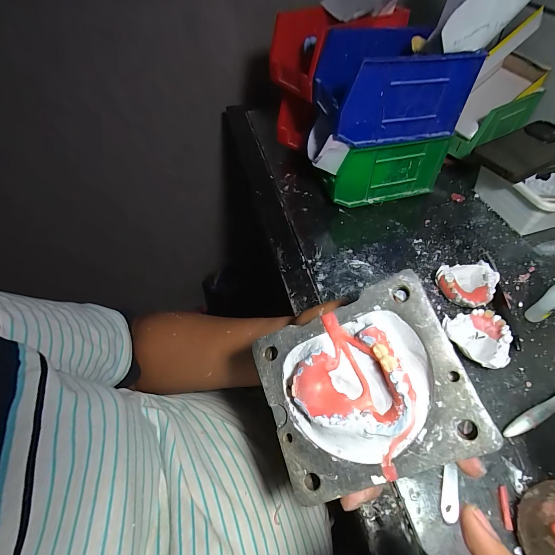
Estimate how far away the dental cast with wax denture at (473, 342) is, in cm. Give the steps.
Endpoints: (448, 337), (513, 337)
Physical span ≈ 6.8 cm
Span in pixels = 513 - 448 = 65 px
Focal length ≈ 290 px
Depth = focal length × physical span / span in pixels = 290 × 6.8 / 65 = 30.3 cm
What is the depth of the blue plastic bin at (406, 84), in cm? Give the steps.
Endpoints: (312, 83), (474, 83)
Physical span ≈ 19.9 cm
Span in pixels = 474 - 312 = 162 px
Depth = focal length × physical span / span in pixels = 290 × 19.9 / 162 = 35.6 cm
